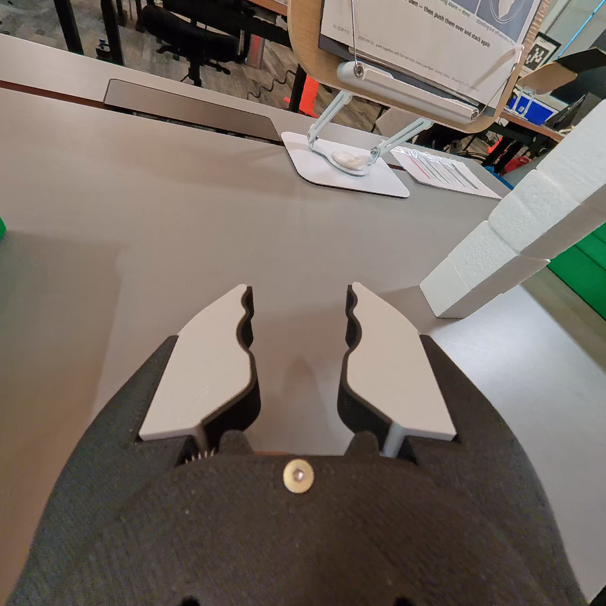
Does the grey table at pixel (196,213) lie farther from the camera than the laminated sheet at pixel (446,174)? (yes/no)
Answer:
no
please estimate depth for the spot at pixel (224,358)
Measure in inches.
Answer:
That's 3.2 in.
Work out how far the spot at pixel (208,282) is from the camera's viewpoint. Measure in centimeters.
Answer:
Roughly 22.5 cm from the viewpoint.
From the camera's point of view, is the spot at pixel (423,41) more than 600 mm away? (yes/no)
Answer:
no
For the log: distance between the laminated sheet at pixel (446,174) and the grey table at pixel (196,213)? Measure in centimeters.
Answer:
My estimate is 62.5 cm.
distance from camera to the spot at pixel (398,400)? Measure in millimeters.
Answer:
Approximately 69 mm.
